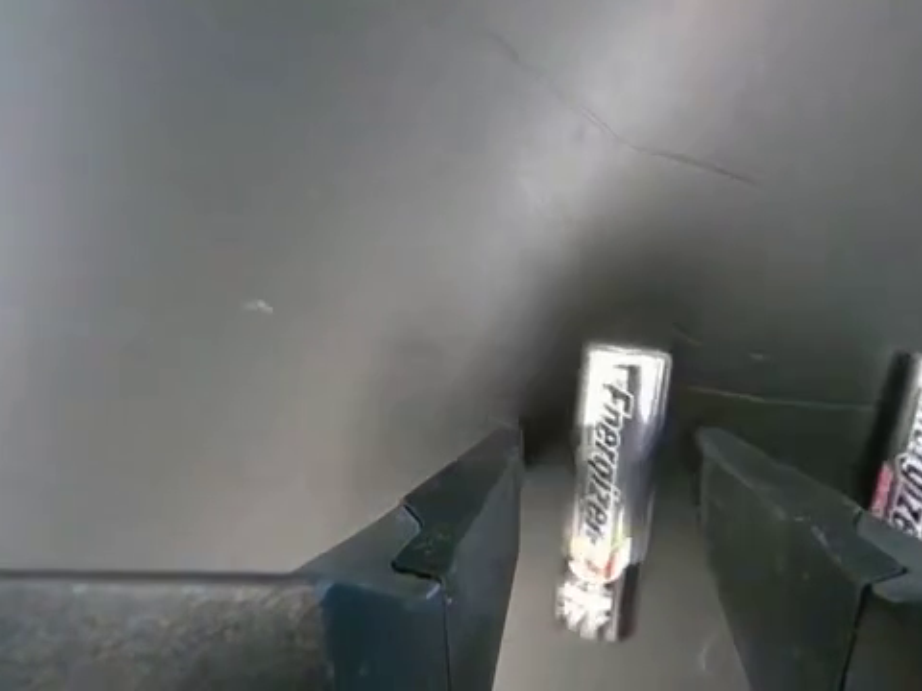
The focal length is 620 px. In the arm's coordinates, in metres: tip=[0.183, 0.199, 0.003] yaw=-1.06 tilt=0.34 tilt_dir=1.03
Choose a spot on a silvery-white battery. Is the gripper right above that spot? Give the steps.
Silvery-white battery: at (623, 377)
Where the gripper would land: (612, 460)
Gap right in the image ≈ 0.003 m
Gap up in the image ≈ 0.016 m
Image right, in the arm's axes = (cos(yaw), sin(yaw)) = (cos(-1.06), sin(-1.06)) = (0.489, -0.872)
Image up, in the arm's axes = (-sin(yaw), cos(yaw)) = (0.872, 0.489)
Move = gap right × image right + gap up × image up = 0.003 × (0.489, -0.872) + 0.016 × (0.872, 0.489) = (0.015, 0.005) m
New position = tip + move = (0.183, 0.199) + (0.015, 0.005) = (0.198, 0.204) m
Length of the move = √(0.015² + 0.005²) = 0.016 m
Lined up (within 0.02 m)? 0.016 < 0.02, so yes
